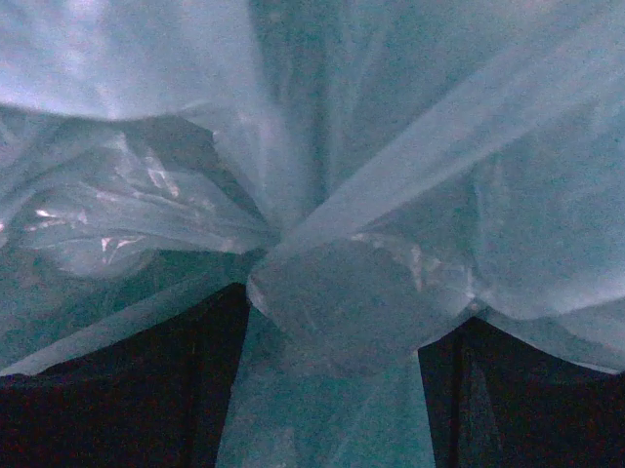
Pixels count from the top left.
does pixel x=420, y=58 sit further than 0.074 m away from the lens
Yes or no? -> yes
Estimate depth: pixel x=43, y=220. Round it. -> 0.13 m
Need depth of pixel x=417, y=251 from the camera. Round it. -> 0.12 m
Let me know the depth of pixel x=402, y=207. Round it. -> 0.12 m
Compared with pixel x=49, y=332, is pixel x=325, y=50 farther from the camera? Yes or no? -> no
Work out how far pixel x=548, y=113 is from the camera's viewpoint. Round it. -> 0.11 m
